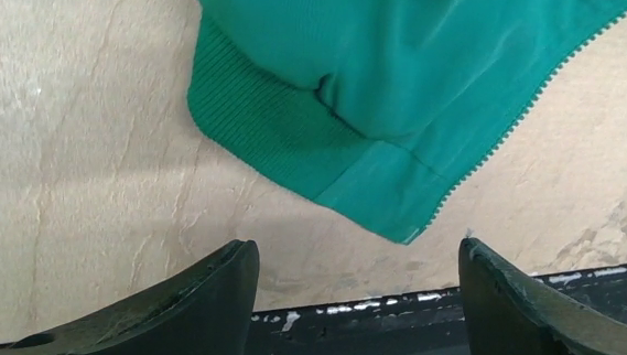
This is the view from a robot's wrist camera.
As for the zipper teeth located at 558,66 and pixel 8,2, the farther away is the zipper teeth located at 558,66.
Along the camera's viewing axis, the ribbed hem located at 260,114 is 172 millimeters out.
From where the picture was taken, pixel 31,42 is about 153 millimeters away.
